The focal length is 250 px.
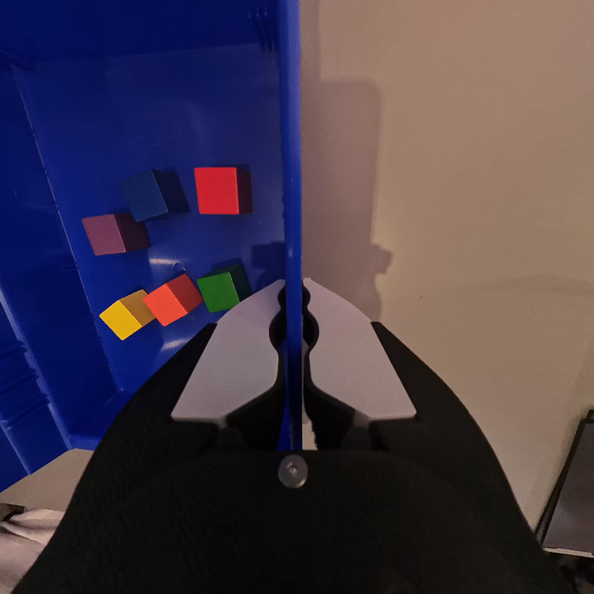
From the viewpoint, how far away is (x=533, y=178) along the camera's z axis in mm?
145

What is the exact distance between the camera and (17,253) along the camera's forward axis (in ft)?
0.55

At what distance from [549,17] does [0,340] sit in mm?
360

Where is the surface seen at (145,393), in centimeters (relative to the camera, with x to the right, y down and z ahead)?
(-4.3, 2.7, 7.0)

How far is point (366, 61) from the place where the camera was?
13.7 cm

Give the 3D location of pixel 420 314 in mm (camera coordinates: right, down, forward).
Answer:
(91, 13, 184)

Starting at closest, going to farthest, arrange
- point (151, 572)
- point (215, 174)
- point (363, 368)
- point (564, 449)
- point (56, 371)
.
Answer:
point (151, 572) < point (363, 368) < point (215, 174) < point (56, 371) < point (564, 449)

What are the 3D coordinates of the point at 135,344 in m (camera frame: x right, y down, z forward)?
(-0.144, 0.042, 0.223)

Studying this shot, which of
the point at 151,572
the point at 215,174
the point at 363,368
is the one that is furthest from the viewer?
the point at 215,174

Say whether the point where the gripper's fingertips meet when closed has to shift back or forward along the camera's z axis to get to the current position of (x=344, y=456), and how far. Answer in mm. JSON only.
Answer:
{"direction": "back", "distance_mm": 93}

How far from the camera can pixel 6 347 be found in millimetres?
167

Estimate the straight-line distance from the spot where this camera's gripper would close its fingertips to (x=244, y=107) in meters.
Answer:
0.11

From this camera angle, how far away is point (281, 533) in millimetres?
42

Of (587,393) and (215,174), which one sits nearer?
(215,174)

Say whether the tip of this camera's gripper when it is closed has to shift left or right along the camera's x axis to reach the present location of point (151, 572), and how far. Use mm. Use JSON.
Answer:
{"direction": "left", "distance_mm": 21}

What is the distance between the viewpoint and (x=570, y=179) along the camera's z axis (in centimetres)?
14.3

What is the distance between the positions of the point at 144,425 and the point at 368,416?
57 mm

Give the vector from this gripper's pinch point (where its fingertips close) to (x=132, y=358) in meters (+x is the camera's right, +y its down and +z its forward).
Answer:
(-0.150, 0.063, 0.084)

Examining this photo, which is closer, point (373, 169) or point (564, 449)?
point (373, 169)

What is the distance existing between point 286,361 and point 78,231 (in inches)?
7.43

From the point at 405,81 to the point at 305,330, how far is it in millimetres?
148

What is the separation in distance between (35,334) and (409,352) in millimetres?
247

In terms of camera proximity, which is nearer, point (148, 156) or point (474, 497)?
point (474, 497)

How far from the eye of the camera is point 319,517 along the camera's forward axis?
0.144ft

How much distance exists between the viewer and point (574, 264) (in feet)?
0.52

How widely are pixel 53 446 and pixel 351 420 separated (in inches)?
10.30

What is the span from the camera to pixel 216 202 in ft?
0.48
